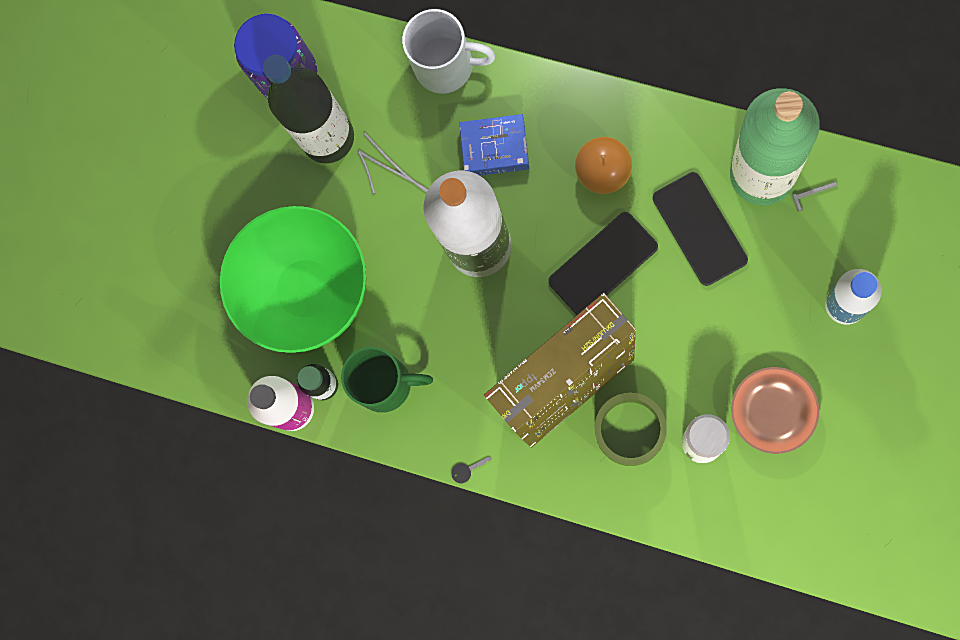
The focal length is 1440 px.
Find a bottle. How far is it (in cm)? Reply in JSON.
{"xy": [308, 111], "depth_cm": 179.0}
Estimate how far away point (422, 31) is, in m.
1.949
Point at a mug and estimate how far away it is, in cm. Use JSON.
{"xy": [378, 379], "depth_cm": 193.2}
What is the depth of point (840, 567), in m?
1.840
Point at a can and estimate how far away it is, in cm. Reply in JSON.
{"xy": [705, 438], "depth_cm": 174.9}
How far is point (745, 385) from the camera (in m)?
1.868
